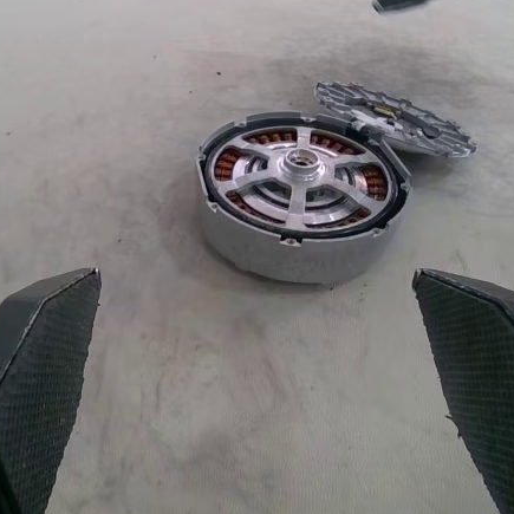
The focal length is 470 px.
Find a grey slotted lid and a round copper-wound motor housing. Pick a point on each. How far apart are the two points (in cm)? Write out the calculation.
Grey slotted lid: pixel (411, 129), depth ≈ 24.7 cm
Round copper-wound motor housing: pixel (306, 194), depth ≈ 19.5 cm
Gap across the image ≈ 7.7 cm
Depth gap = 24.7 - 19.5 = 5.2 cm
Distance = sqrt(gap across the image^2 + depth gap^2) = sqrt(7.7^2 + 5.2^2) = 9.3 cm
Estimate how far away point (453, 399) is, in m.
0.09
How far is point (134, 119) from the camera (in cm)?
26.2
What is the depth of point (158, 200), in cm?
21.7
